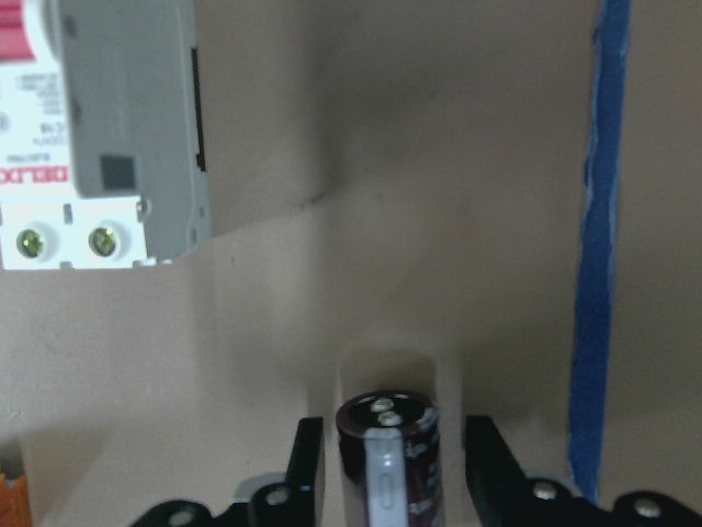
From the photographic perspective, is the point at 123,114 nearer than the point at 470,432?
Yes

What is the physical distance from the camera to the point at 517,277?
153 millimetres

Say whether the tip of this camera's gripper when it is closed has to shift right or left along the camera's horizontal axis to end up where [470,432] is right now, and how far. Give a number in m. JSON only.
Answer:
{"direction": "right", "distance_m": 0.022}

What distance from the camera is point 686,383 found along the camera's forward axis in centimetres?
15.6

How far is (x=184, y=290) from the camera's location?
0.160 metres

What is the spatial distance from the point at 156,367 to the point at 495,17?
14.8 centimetres

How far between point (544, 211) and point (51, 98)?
0.126 metres

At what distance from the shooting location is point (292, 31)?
0.146 m

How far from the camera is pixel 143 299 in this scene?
0.161m

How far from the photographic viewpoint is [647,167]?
0.146 m

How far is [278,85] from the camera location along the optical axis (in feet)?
0.486

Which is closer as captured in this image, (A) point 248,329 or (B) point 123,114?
(B) point 123,114

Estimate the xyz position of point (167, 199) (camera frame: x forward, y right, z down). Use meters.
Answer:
(0.124, -0.046, -0.015)

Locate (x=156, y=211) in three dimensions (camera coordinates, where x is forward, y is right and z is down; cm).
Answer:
(11.7, -4.6, -1.2)

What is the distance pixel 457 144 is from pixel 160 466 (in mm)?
142

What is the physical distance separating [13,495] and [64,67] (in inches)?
6.07

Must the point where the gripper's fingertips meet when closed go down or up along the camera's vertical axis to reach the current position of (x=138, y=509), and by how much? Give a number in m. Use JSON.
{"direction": "down", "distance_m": 0.026}

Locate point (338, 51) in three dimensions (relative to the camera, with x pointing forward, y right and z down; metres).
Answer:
(0.146, -0.005, -0.061)

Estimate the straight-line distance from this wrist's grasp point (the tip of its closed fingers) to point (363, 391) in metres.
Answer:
0.020

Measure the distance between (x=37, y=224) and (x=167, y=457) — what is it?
0.096 m

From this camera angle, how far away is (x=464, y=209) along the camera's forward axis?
0.496 feet

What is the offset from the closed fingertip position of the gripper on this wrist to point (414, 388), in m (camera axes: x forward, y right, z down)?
(0.000, 0.007, -0.019)

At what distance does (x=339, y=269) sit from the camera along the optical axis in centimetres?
15.6

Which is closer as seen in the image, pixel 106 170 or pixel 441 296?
pixel 106 170

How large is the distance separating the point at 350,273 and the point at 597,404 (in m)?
0.087
